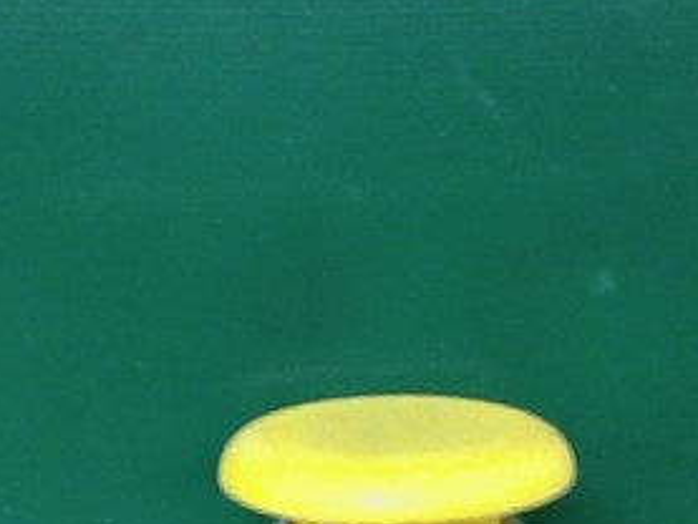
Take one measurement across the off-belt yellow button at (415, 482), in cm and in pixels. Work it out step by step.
True size ≈ 4.0 cm
Edges: (220, 482), (570, 482)
Apparent size = 570 - 220 = 350 px
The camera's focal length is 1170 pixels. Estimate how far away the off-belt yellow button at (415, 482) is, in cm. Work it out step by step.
Depth = focal length × true size / apparent size = 1170 × 4.0 / 350 = 13.4 cm
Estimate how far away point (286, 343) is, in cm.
15.4
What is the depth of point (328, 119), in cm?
15.0
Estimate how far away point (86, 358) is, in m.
0.15
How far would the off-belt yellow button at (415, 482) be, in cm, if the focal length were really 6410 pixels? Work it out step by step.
Depth = focal length × true size / apparent size = 6410 × 4.0 / 350 = 73.3 cm
